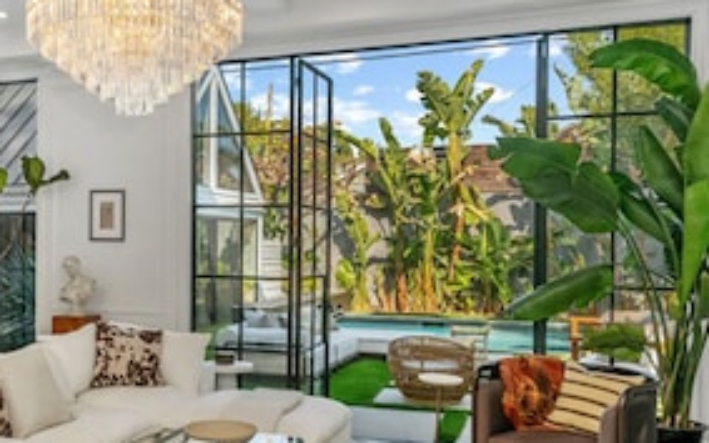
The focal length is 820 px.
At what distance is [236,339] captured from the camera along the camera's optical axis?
21.2ft

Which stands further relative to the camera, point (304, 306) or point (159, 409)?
point (304, 306)

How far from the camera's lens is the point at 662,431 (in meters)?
4.95

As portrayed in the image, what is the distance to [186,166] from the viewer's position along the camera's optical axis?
21.7 ft

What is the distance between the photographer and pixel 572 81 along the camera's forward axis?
618cm

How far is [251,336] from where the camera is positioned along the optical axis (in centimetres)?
642

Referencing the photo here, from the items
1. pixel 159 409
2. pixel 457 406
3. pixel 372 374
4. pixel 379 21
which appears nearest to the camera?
pixel 159 409

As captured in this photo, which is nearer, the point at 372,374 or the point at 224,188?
the point at 224,188

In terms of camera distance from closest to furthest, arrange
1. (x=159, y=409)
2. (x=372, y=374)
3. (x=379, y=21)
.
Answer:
(x=159, y=409)
(x=379, y=21)
(x=372, y=374)

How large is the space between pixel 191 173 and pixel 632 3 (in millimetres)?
3283

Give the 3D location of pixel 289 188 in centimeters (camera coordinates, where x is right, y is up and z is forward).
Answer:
(-51, 24, 635)

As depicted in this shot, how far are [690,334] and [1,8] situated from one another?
5178mm

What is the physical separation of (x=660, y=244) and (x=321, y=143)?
257 cm

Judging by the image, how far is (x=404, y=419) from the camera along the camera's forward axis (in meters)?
7.00

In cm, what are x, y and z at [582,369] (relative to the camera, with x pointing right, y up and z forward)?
(128, -86, 494)

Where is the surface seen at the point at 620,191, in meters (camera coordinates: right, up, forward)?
(1.49, 0.15, 5.14)

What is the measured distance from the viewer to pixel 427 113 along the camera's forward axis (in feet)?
29.3

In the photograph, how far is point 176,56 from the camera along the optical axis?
3484mm

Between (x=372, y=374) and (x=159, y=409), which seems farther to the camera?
(x=372, y=374)

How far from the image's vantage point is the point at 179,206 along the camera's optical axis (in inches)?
260

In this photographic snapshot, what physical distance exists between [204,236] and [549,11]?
116 inches

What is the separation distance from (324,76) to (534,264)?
216 centimetres

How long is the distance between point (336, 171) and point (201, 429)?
6080 mm
